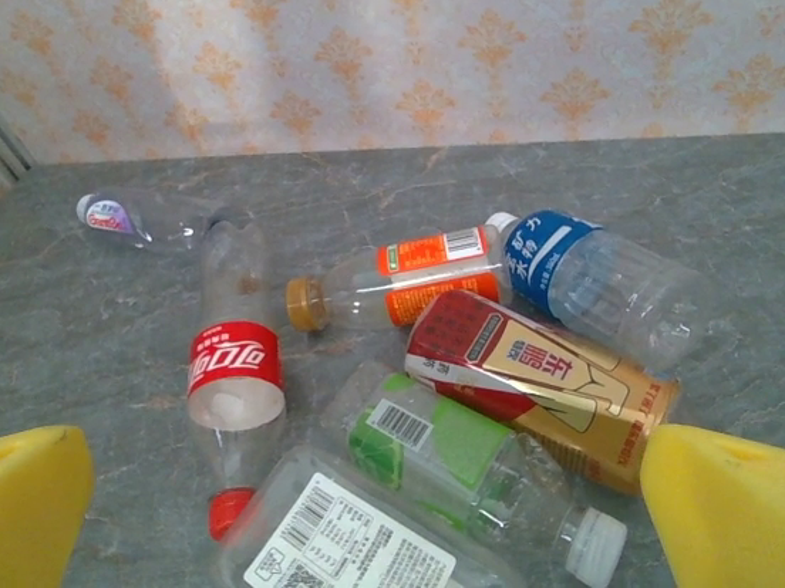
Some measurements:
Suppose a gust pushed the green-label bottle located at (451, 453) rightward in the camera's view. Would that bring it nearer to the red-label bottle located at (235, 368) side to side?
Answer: No.
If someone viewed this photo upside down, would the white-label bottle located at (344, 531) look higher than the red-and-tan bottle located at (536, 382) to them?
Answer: Yes.
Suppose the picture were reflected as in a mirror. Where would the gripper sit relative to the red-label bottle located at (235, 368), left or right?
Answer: Left.
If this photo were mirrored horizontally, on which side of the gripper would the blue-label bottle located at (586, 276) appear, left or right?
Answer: Left.
